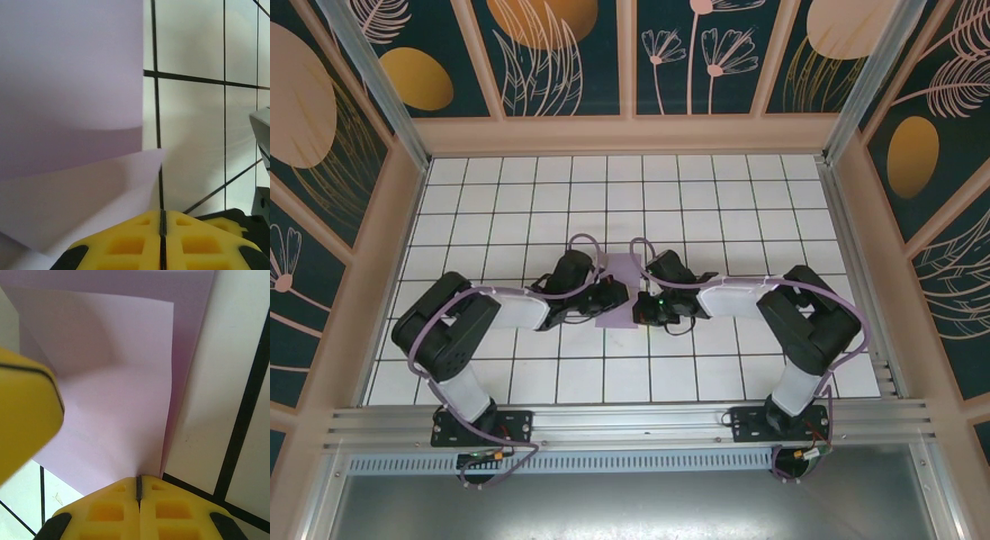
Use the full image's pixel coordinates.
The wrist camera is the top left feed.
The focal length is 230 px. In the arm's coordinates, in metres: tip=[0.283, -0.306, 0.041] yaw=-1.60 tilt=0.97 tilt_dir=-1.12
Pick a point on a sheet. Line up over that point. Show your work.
Sheet: pixel (59, 86)
Going straight down, the gripper lands at: (108, 202)
Gap right in the picture ≈ -0.024 m
Gap up in the picture ≈ 0.056 m
Picture right, in the arm's axes = (cos(yaw), sin(yaw)) = (cos(-1.60), sin(-1.60)) = (-0.029, -1.000)
Picture up, in the arm's axes = (-sin(yaw), cos(yaw)) = (1.000, -0.029)
Move = gap right * picture right + gap up * picture up = -0.024 * (-0.029, -1.000) + 0.056 * (1.000, -0.029) = (0.057, 0.022) m
Target = tip + move = (0.283, -0.306) + (0.057, 0.022) = (0.340, -0.284) m
Length of the move = sqrt(0.057^2 + 0.022^2) = 0.061 m
Lined up before moving (within 0.02 m)? 0.061 >= 0.02, so no
